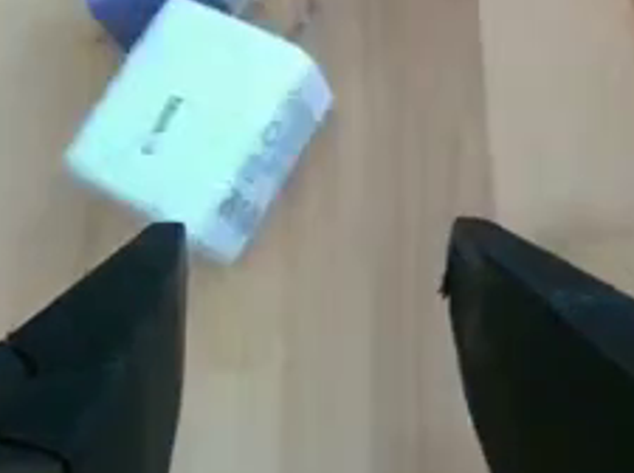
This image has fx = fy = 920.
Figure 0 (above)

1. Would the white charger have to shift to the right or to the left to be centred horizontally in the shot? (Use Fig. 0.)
Right
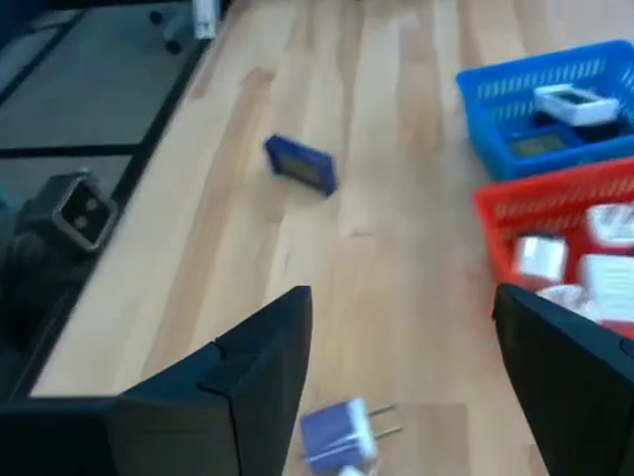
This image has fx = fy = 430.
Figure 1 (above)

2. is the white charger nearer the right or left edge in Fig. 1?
Right
